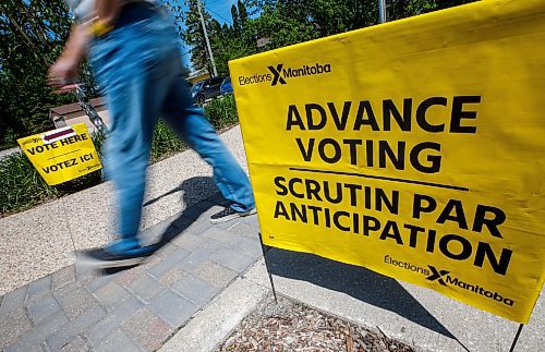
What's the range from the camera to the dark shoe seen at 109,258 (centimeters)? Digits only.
138.0
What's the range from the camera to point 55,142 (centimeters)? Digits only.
243.7
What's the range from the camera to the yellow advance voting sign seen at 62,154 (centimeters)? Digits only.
247.3
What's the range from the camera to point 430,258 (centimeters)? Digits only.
85.9
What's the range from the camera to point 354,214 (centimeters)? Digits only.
92.7
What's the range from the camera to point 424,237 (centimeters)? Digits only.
85.0
